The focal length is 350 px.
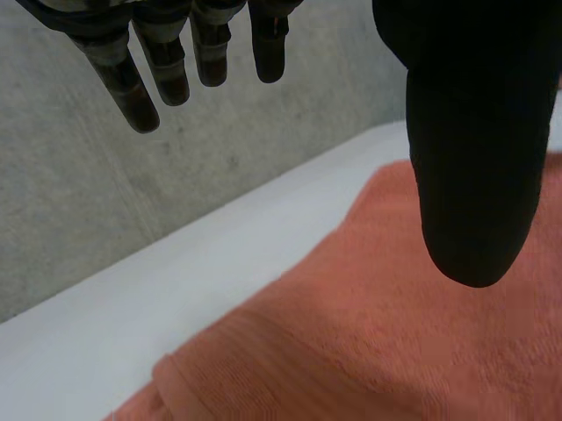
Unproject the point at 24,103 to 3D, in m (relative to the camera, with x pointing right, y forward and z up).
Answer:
(-0.387, 0.513, 0.165)

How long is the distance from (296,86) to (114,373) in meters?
0.676

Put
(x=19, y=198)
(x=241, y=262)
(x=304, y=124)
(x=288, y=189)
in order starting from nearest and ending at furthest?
1. (x=241, y=262)
2. (x=19, y=198)
3. (x=288, y=189)
4. (x=304, y=124)

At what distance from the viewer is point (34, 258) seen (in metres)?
0.532

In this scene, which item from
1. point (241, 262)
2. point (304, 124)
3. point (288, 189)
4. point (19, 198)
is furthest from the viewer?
point (304, 124)

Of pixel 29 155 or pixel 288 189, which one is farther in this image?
pixel 288 189

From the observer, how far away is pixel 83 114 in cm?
55.7

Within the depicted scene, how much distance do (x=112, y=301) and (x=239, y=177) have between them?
35.6 cm

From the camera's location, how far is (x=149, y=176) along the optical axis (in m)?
0.621

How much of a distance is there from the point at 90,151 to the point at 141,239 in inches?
6.79

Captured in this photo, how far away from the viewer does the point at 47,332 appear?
43.2 cm

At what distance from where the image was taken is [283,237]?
464 mm

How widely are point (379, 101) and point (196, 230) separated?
2.094 feet

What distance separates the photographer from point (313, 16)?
2.639 ft

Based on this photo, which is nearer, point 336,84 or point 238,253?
point 238,253

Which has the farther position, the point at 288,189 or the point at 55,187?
the point at 288,189

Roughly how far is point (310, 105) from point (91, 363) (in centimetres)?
67.8

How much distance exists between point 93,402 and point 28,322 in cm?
29.1

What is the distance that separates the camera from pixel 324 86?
2.747 ft

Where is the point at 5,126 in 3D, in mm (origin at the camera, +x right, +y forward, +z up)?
(-406, 503, 128)

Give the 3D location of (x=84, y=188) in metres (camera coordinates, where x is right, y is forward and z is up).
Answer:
(-0.325, 0.565, 0.042)

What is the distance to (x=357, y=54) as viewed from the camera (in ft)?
2.928

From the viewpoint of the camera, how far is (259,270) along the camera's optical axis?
39.8 cm
